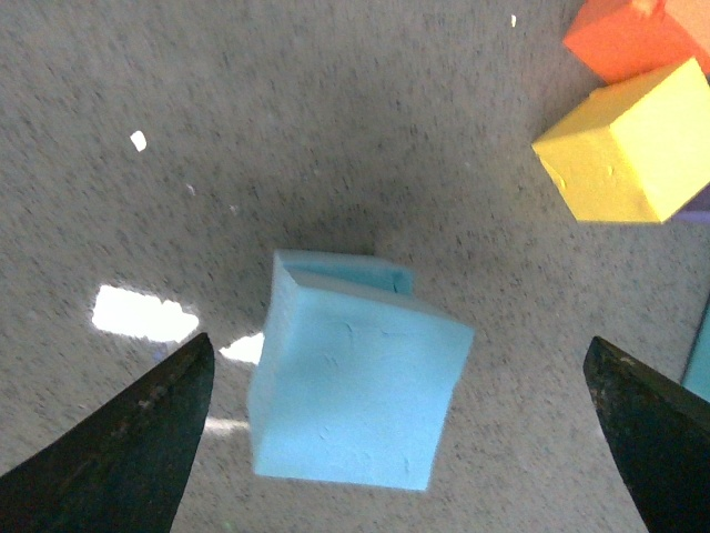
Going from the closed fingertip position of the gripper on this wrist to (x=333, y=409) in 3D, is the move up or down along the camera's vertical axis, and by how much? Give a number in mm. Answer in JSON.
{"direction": "down", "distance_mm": 22}

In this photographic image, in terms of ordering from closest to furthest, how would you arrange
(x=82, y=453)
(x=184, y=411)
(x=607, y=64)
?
(x=82, y=453)
(x=184, y=411)
(x=607, y=64)

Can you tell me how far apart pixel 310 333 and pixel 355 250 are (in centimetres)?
12.2

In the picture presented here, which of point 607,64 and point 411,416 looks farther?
point 607,64

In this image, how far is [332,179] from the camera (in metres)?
0.238

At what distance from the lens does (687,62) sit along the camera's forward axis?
0.708ft

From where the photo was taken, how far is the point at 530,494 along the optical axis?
28.6 cm

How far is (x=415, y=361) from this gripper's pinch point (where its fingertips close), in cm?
3.7

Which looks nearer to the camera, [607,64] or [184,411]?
[184,411]

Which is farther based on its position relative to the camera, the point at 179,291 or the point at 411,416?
the point at 179,291

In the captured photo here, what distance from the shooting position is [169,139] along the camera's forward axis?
21.8 centimetres

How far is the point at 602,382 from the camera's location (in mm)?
94

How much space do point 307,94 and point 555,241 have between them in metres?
0.171

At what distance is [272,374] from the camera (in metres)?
0.130

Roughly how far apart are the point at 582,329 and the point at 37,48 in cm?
33.3

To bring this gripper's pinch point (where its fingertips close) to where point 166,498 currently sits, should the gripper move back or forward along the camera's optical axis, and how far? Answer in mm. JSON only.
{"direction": "back", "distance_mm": 20}

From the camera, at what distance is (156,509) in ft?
0.259

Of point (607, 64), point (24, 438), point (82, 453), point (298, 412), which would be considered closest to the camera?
point (82, 453)

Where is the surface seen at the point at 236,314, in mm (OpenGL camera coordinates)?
(-62, -22, -234)

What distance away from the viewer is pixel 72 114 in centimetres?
20.6

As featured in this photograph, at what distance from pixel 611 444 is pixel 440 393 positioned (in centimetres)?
5.6

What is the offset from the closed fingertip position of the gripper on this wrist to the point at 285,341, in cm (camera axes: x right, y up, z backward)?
(-3.0, -0.1, -2.4)

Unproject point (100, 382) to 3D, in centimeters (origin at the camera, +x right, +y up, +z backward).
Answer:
(-12.7, -5.5, -22.0)

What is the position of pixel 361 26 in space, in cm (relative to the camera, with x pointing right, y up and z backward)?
(0.4, 13.2, -23.6)

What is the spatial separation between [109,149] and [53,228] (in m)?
0.046

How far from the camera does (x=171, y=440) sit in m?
0.082

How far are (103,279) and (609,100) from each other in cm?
28.2
